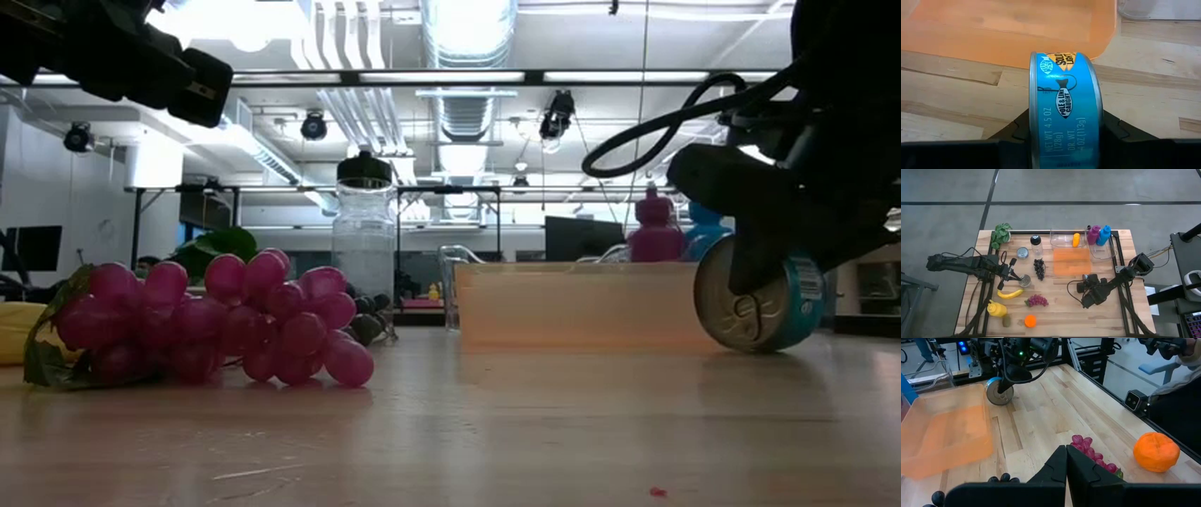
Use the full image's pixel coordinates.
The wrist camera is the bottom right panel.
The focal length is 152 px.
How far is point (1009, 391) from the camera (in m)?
0.496
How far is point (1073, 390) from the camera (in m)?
0.543
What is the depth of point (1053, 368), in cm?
70.0
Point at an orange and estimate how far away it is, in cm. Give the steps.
Location: (1156, 452)
Opposite edges: (1145, 469), (1167, 436)
Size in the image = sqrt((1167 - 1145)^2 + (469 - 436)^2) = 40 px
Real size: about 7.5 cm
Distance = focal length * real size / size in the image = 152 * 7.5 / 40 = 28.5 cm
